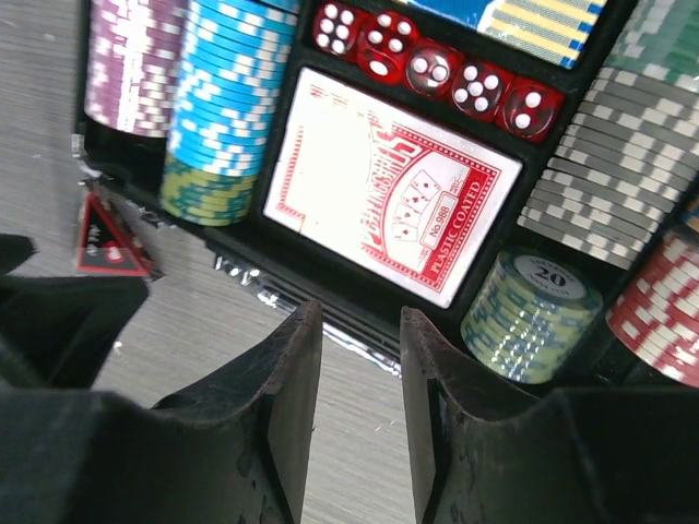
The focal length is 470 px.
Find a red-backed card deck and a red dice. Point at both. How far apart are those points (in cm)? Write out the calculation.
Red-backed card deck: pixel (389, 188), depth: about 18.4 cm
Red dice: pixel (389, 35), depth: about 16.6 cm
Gap across the image: about 5.1 cm
Depth gap = 18.4 - 16.6 = 1.8 cm
Distance = sqrt(gap across the image^2 + depth gap^2) = sqrt(5.1^2 + 1.8^2) = 5.4 cm
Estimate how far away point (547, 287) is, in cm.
16.4
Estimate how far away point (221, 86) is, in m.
0.173
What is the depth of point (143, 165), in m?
0.221
